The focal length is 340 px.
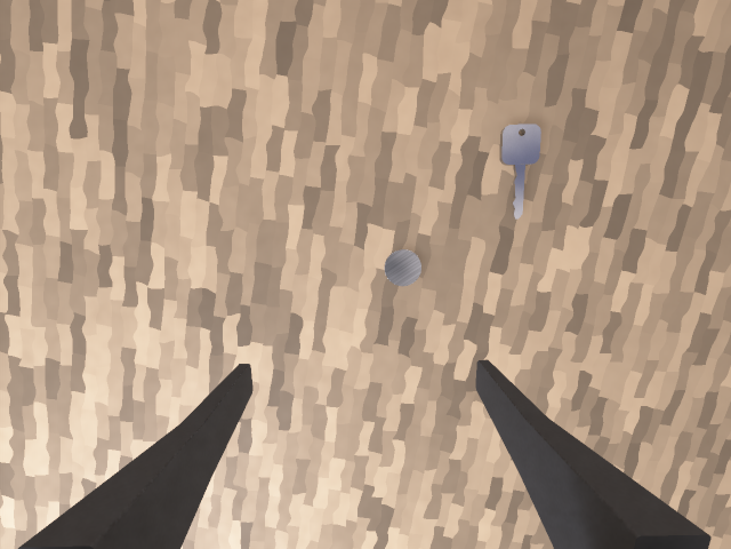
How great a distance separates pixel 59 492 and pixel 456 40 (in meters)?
0.411

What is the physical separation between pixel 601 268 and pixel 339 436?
0.212m

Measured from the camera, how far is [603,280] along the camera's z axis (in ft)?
0.743

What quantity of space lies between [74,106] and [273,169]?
0.123 meters

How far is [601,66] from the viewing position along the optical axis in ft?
0.667

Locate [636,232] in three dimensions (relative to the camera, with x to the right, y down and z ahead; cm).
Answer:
(17.5, -2.7, 22.1)

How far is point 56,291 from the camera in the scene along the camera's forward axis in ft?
0.740

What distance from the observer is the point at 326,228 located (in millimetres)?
219

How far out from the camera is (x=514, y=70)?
0.667 ft

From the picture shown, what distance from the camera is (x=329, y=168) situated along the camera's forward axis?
21.3 cm

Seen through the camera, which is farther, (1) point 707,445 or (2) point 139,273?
(1) point 707,445

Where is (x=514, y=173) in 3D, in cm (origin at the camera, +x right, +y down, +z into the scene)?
(9.3, -6.3, 21.4)

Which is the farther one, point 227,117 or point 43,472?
point 43,472

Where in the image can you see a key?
(520,157)

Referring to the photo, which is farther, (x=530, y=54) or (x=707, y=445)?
(x=707, y=445)

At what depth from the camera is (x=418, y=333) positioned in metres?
0.232

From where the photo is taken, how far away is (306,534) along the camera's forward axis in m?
0.260

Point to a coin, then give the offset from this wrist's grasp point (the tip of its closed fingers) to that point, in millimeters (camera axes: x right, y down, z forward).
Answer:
[402, 268], offset (24, -41, 97)

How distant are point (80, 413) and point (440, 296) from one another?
0.264 meters
